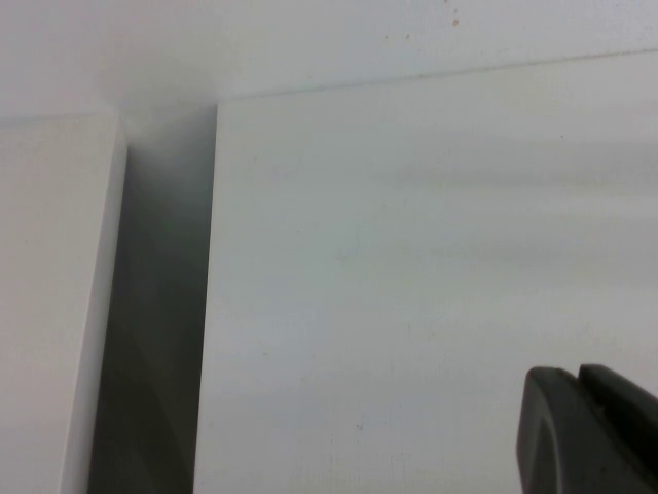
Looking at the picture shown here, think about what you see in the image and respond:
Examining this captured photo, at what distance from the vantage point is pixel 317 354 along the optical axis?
30.8 cm

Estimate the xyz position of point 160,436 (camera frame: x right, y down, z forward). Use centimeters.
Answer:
(-16.9, 18.1, 64.7)

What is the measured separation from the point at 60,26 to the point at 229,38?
11.4 centimetres

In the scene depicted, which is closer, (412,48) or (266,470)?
(266,470)

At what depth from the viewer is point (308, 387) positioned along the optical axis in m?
0.294

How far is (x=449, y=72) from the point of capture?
47.3 centimetres

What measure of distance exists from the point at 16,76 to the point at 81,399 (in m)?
0.271

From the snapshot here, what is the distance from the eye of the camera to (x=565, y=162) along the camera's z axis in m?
0.401

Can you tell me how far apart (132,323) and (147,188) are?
0.516 feet

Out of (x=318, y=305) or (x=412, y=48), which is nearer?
(x=318, y=305)

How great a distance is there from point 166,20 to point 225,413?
0.927 feet

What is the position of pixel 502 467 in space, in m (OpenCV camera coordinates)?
(0.075, 0.087, 0.265)

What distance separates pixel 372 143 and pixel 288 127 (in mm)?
64

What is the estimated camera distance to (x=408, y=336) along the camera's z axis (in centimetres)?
31.6

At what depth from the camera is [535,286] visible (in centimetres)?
33.7

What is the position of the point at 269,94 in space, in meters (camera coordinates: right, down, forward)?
(-0.042, -0.127, 0.476)

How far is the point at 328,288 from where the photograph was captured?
0.339 metres

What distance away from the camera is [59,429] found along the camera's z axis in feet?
0.949

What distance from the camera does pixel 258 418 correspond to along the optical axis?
281mm

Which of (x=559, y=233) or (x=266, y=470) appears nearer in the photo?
(x=266, y=470)

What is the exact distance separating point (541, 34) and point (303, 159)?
200 millimetres
